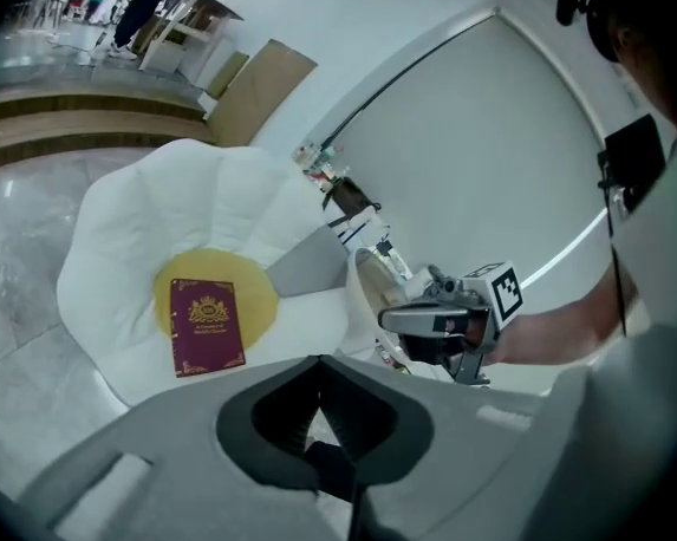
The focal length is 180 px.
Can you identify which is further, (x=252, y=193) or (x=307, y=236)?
(x=307, y=236)

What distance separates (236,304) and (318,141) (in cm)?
127.2

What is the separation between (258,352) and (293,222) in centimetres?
50.4

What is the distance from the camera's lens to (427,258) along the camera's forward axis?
1262mm

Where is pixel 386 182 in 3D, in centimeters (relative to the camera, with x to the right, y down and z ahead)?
(35.6, -63.5, 120.0)

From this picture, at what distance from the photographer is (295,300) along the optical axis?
2.159 feet

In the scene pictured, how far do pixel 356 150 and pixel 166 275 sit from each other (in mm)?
1378

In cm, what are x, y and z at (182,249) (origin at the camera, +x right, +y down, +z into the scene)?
(-49.6, -6.7, 44.9)

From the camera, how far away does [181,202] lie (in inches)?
15.90

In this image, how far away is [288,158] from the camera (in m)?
1.13

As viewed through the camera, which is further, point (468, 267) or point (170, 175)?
point (468, 267)

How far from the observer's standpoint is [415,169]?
1105 mm

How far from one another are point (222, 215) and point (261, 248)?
198 millimetres

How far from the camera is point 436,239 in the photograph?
1200 mm

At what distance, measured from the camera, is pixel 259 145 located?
115.9 cm

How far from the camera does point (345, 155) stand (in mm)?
1226

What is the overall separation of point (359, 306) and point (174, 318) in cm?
54.9

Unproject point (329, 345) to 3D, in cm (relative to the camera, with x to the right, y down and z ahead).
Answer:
(-3.2, 27.2, 61.4)

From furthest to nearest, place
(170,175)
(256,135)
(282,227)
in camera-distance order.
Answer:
(256,135) > (282,227) > (170,175)

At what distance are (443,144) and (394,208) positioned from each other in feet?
1.88

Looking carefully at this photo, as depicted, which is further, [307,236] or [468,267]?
[468,267]

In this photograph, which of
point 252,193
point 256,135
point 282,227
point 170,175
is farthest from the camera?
point 256,135

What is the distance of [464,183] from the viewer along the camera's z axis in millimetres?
1017
